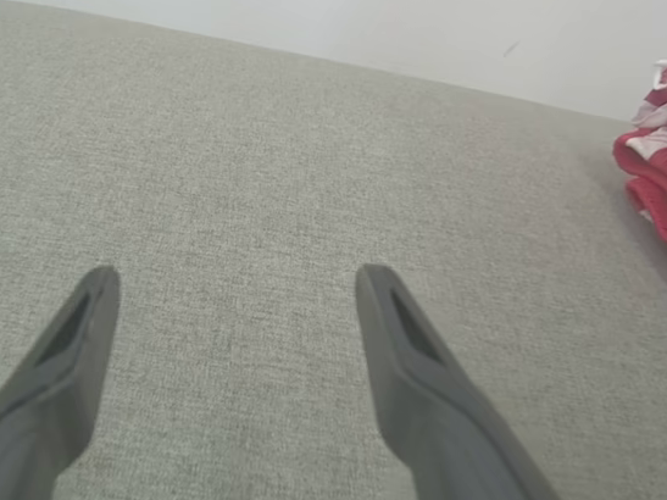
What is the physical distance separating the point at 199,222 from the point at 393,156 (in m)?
0.13

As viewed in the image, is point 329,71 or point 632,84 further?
point 632,84

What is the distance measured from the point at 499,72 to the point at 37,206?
55.8cm

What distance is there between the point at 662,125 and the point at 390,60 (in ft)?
1.16

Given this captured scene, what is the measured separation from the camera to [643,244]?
1.063 ft

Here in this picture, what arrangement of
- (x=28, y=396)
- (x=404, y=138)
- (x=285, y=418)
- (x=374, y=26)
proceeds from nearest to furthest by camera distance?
(x=28, y=396), (x=285, y=418), (x=404, y=138), (x=374, y=26)

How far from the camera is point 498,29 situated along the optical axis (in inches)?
25.45

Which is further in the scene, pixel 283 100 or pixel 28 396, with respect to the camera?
pixel 283 100

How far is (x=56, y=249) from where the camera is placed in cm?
21.7

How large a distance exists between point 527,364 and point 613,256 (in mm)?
100

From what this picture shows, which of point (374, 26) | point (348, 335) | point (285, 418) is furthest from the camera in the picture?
point (374, 26)

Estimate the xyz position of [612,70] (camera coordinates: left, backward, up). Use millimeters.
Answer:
(-292, -681, 190)

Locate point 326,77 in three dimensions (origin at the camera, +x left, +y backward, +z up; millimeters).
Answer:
(6, -417, 119)

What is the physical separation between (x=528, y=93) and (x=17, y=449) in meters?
0.70

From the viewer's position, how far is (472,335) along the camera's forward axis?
24.1cm

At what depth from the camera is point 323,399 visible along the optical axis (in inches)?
7.98

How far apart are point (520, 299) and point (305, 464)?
125 millimetres

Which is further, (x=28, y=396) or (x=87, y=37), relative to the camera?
(x=87, y=37)

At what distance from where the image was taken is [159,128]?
0.981 ft

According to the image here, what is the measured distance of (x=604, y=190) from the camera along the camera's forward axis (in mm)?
363

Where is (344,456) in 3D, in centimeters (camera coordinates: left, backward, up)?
(-0.3, -19.1, -6.6)

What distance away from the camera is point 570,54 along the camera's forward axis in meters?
0.67

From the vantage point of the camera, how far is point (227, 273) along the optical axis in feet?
0.76
